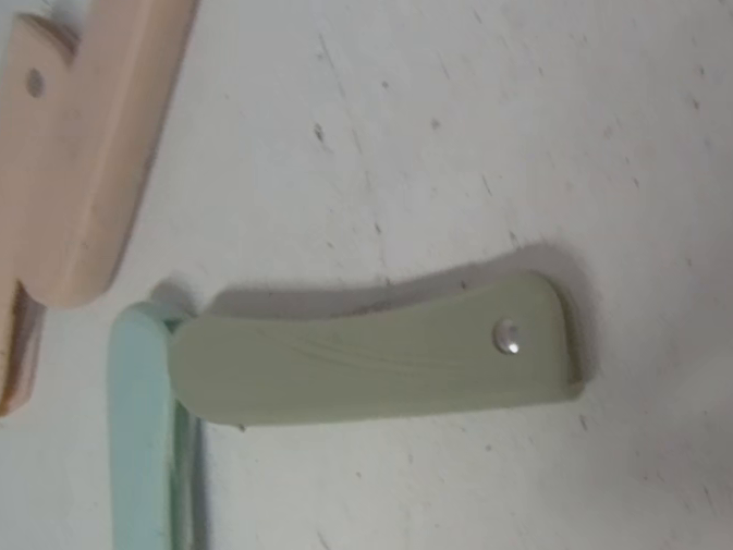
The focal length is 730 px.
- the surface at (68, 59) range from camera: 20 cm
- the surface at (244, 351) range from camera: 17 cm
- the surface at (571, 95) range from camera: 12 cm
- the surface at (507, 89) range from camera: 13 cm
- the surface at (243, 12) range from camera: 17 cm
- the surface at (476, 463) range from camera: 14 cm
